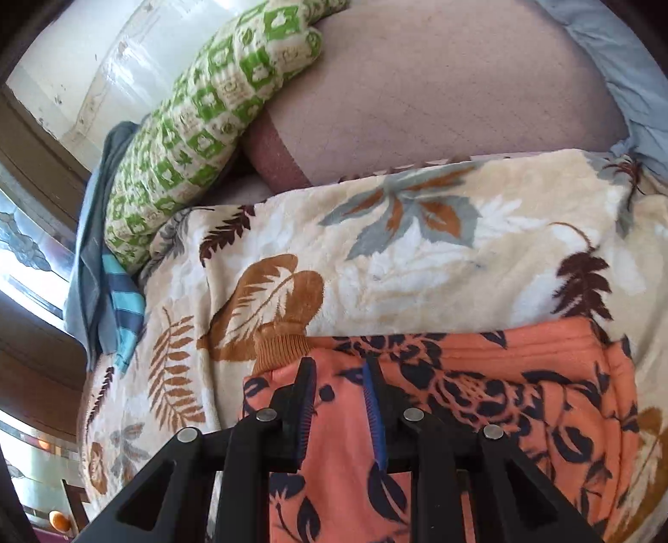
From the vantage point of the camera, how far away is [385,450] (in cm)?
6.3

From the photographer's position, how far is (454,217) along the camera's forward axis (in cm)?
20.5

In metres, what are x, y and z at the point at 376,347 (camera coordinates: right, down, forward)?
(0.026, 0.046, 0.154)

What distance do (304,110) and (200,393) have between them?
0.344 metres

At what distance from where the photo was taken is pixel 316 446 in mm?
114

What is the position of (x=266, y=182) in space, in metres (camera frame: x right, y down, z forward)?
(-0.107, -0.143, 0.397)

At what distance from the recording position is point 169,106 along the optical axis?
9.72 inches

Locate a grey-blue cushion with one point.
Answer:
(624, 65)

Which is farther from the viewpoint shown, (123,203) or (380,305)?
(123,203)

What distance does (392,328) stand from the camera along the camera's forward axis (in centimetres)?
18.0

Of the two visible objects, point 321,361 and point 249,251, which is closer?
point 321,361

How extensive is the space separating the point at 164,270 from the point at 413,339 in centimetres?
40.4

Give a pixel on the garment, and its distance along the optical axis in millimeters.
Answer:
(525, 400), 87 millimeters

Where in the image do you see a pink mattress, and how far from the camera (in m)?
(439, 91), 0.224 m

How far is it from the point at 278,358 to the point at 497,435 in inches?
4.84

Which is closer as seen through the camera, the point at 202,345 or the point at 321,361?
the point at 321,361

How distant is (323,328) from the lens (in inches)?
8.08

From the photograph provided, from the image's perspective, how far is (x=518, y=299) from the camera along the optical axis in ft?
0.475

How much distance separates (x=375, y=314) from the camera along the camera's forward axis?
0.629ft

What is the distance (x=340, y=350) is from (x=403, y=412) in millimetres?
87
